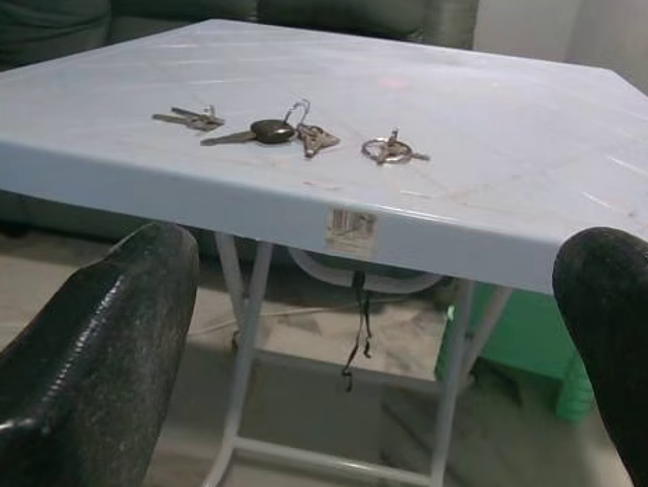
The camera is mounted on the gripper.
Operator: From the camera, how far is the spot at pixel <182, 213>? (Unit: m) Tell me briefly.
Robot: In this image, the depth of the spot at pixel <182, 213> is roughly 0.383 meters.
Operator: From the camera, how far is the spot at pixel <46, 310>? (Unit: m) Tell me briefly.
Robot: In this image, the depth of the spot at pixel <46, 310> is roughly 0.068 meters.
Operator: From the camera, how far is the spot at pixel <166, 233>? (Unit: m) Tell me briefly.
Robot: In this image, the depth of the spot at pixel <166, 233> is roughly 0.094 meters.
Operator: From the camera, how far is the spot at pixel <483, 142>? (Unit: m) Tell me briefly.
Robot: In this image, the depth of the spot at pixel <483, 142> is roughly 0.505 meters.
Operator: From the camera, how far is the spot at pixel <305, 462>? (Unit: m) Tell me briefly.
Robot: In this image, the depth of the spot at pixel <305, 462> is roughly 0.957 meters.
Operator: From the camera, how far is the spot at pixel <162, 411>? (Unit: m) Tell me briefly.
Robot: In this image, the depth of the spot at pixel <162, 411> is roughly 0.085 meters.
